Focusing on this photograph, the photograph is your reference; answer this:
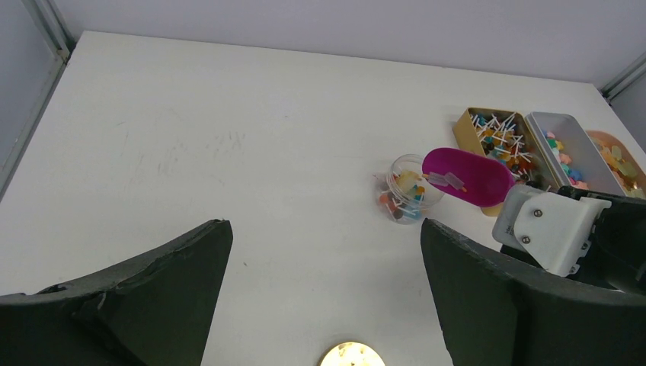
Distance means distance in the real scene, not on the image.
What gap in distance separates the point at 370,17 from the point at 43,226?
0.598m

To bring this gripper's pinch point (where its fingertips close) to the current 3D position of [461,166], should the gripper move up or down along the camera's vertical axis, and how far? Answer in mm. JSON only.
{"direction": "up", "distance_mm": 43}

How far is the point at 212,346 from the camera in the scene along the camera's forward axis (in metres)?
0.356

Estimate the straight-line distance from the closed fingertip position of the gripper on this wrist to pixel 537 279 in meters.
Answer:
0.088

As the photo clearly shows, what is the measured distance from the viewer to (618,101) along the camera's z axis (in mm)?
802

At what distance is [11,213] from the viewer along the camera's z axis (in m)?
0.392

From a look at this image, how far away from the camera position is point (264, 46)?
64.3cm

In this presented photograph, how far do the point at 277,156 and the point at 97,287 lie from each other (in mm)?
441

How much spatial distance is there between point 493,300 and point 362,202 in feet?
1.339

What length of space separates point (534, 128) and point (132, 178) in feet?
2.113

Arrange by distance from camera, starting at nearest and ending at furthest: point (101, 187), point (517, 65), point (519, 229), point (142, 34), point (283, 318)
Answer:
point (519, 229), point (283, 318), point (101, 187), point (142, 34), point (517, 65)

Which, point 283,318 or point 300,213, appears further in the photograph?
point 300,213

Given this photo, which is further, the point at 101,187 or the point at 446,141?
the point at 446,141

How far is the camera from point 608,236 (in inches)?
9.14

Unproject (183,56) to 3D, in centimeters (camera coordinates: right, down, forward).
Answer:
(-25.9, -23.4, 59.1)

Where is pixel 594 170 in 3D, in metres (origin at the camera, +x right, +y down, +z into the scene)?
(0.460, -0.027, 0.563)

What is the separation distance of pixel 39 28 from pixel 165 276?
2.270ft

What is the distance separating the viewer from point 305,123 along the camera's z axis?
1.821ft

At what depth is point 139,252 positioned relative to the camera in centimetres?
39.6

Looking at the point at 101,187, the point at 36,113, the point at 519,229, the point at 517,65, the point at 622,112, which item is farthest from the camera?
the point at 622,112

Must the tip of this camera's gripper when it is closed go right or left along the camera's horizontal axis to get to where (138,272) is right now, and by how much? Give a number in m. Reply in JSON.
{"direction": "left", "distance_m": 0.047}

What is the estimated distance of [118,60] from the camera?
1.832 feet

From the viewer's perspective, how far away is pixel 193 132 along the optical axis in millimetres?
504

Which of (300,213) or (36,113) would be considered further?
(36,113)

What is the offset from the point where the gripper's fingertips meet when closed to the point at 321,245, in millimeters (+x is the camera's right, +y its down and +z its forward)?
(-6, 60, 294)

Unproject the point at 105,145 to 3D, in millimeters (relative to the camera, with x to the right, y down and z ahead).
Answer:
(-315, -58, 465)

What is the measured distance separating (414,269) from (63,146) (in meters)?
0.512
